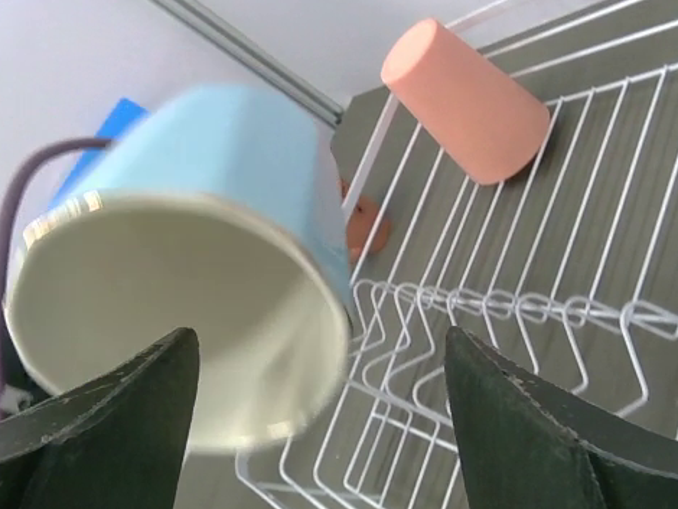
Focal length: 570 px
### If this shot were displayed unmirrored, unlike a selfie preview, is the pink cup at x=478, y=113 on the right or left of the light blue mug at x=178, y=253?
right

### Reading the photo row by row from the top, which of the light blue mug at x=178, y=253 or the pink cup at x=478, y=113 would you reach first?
the pink cup

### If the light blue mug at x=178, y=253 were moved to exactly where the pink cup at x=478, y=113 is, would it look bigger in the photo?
no

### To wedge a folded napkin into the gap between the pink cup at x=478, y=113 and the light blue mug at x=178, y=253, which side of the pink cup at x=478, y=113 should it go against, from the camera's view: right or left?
left

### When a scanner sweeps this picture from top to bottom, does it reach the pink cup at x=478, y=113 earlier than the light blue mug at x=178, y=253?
yes

